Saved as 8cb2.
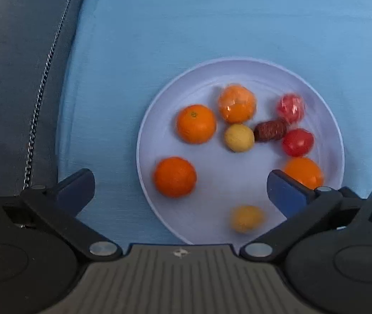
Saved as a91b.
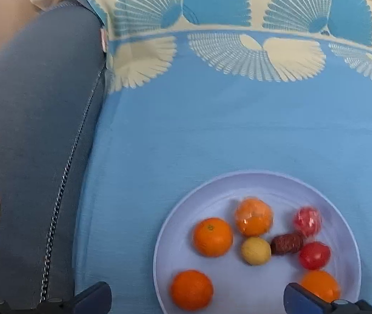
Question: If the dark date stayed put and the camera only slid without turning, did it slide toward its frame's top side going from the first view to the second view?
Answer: Yes

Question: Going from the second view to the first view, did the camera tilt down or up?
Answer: Down

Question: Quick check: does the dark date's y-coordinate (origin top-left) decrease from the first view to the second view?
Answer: No

